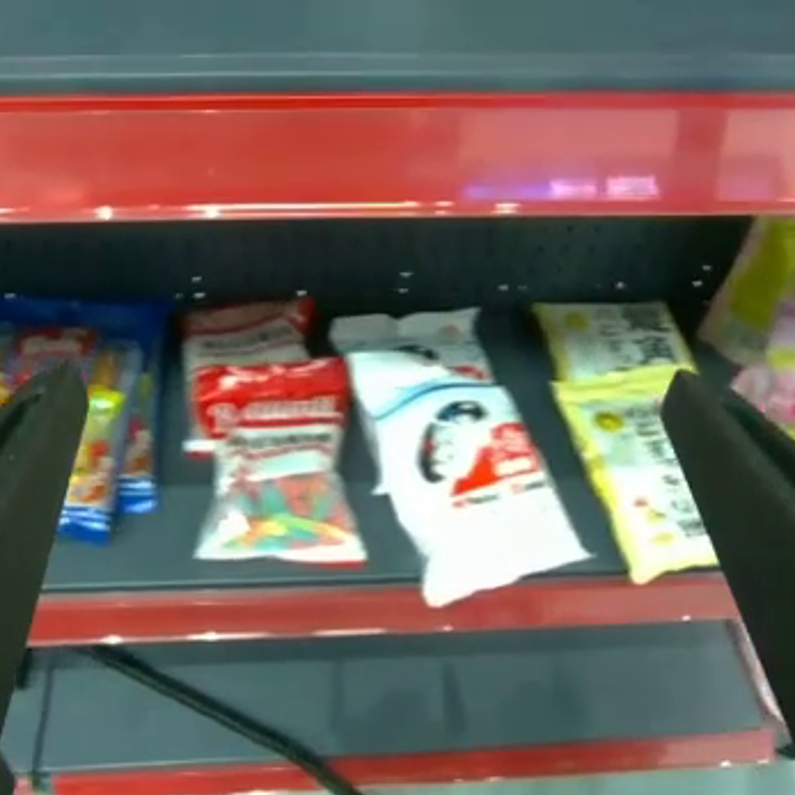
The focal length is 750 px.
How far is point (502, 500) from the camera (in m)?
0.57
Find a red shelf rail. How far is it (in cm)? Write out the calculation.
Location: (592, 152)
Edge pixels: (324, 94), (325, 213)
Size in pixels = √((325 − 324)² + (213 − 94)²) = 119 px
Actual size ≈ 3.8 cm
Distance = focal length × actual size ÷ size in pixels = 750 × 3.8 ÷ 119 = 23.9 cm
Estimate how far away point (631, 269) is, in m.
0.71
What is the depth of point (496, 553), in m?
0.56
